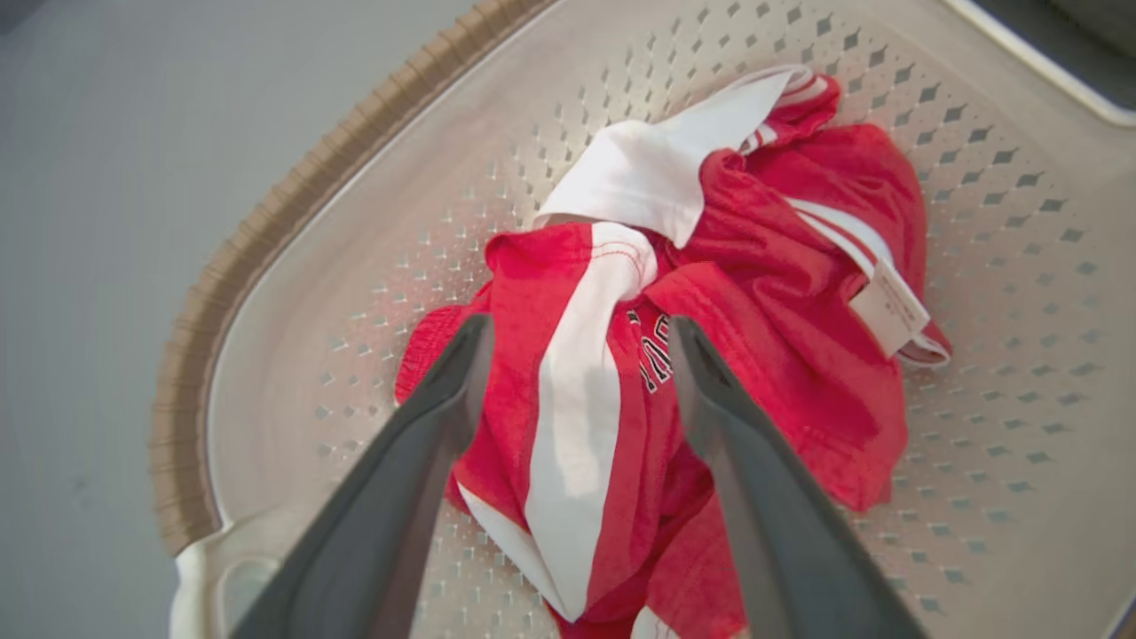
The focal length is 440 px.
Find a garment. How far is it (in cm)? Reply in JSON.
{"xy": [759, 254], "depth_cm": 17.6}
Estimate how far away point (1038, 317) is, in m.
0.170
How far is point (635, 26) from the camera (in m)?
0.162
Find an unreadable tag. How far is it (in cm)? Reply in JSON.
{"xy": [885, 304], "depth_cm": 16.2}
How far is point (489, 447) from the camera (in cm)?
19.0
